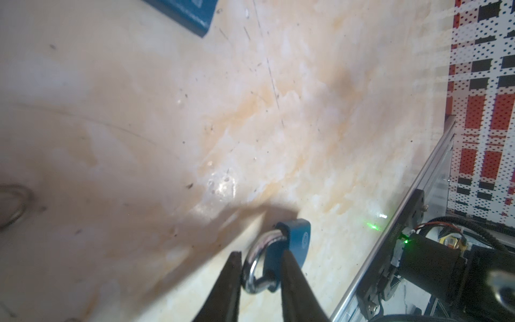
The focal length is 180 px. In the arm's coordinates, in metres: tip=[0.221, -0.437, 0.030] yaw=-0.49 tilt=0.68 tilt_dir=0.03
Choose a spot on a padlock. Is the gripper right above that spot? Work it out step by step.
Padlock: pixel (290, 237)
Where the gripper would land: (259, 264)
Gap right in the image ≈ 0.024 m
Gap up in the image ≈ 0.005 m
Image right, in the arm's axes = (cos(yaw), sin(yaw)) = (cos(-0.49), sin(-0.49)) = (0.882, -0.471)
Image up, in the arm's axes = (-sin(yaw), cos(yaw)) = (0.471, 0.882)
Move = gap right × image right + gap up × image up = 0.024 × (0.882, -0.471) + 0.005 × (0.471, 0.882) = (0.024, -0.007) m
Target = tip + move = (0.221, -0.437) + (0.024, -0.007) = (0.245, -0.444) m
Distance to move = √(0.024² + (-0.007)²) = 0.025 m
Lined up (within 0.02 m)? 0.025 ≥ 0.02, so no
